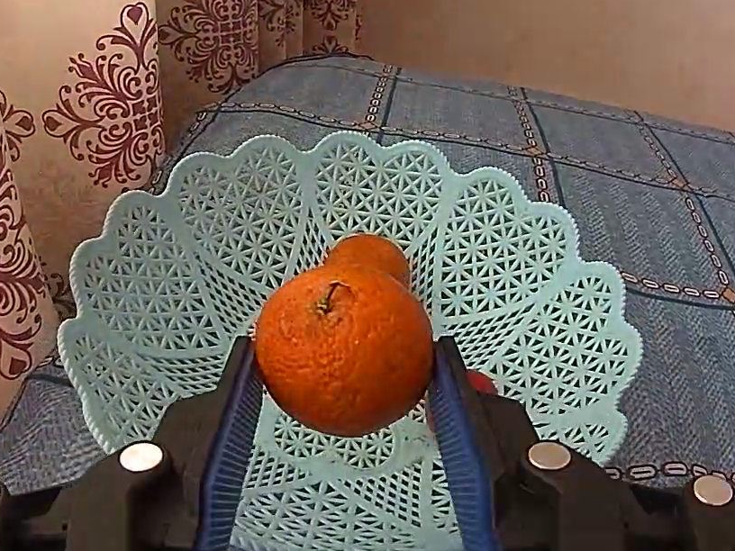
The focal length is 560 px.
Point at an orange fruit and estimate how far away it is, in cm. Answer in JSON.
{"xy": [344, 338], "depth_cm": 10.2}
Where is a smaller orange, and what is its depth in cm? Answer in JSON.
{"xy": [358, 244], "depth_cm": 24.5}
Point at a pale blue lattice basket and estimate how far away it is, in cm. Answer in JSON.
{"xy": [184, 264], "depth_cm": 24.1}
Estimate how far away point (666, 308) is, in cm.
27.0
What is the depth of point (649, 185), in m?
0.374
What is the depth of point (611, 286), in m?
0.205
